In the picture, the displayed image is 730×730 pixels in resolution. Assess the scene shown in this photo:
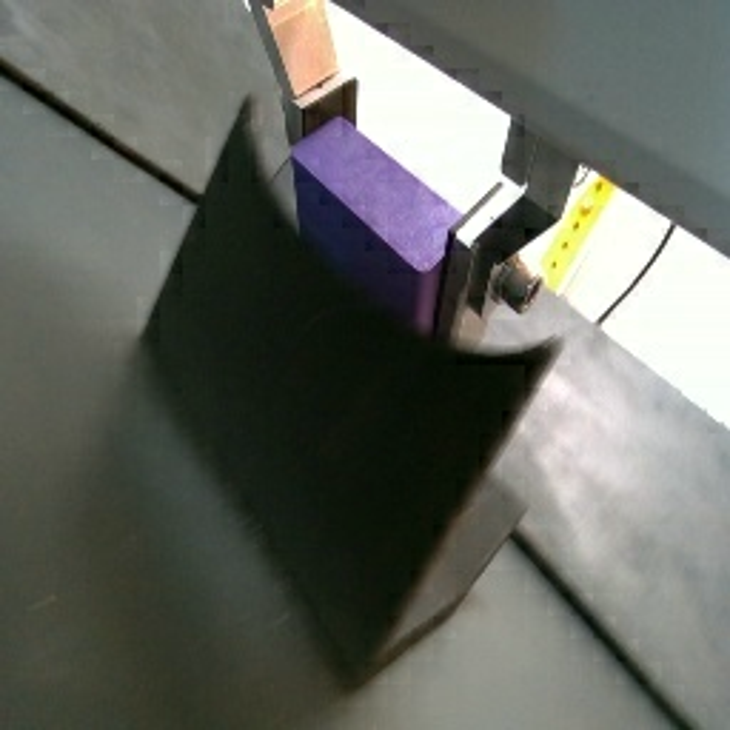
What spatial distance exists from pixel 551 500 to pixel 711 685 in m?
0.111

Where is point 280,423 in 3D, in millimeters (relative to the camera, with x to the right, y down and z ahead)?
(-22, 12, 128)

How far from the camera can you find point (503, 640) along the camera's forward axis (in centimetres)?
17.7

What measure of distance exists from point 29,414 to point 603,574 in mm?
314

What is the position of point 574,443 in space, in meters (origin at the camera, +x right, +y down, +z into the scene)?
(0.167, 0.043, 0.341)

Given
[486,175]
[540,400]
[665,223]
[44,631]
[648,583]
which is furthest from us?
[486,175]

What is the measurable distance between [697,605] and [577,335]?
0.612ft

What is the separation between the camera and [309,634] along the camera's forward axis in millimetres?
107

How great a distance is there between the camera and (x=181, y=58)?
423 millimetres

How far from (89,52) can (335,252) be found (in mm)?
341

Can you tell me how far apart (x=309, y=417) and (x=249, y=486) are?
0.084ft

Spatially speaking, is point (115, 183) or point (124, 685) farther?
point (115, 183)

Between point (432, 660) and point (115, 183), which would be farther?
point (115, 183)

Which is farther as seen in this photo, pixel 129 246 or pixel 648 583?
pixel 648 583

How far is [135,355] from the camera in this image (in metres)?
0.149

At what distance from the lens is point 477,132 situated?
586 millimetres

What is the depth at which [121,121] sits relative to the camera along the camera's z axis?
14.43 inches

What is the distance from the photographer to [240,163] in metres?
0.149

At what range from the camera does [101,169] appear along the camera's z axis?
0.296 m

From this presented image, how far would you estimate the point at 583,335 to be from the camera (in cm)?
40.7

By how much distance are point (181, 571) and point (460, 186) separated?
1.846ft

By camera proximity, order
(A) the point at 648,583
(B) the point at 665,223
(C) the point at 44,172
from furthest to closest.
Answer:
1. (B) the point at 665,223
2. (A) the point at 648,583
3. (C) the point at 44,172

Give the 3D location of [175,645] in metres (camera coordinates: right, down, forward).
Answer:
(-0.033, 0.038, 0.082)
